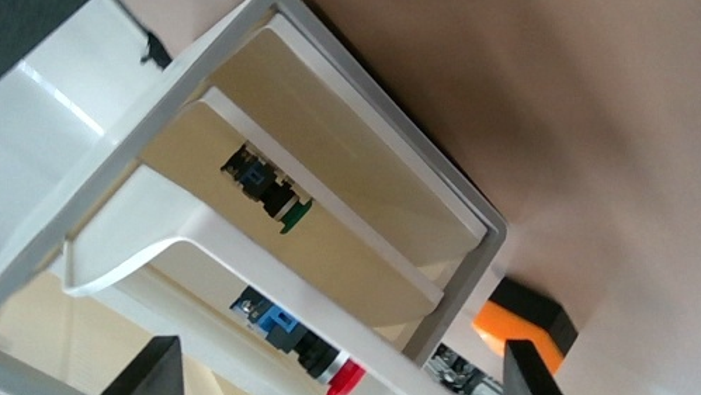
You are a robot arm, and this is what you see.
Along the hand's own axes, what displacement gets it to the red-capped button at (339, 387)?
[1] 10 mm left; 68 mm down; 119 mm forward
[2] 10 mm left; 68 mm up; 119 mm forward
1
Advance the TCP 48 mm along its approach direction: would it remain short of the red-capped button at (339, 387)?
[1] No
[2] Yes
2
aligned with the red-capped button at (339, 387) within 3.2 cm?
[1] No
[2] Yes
1
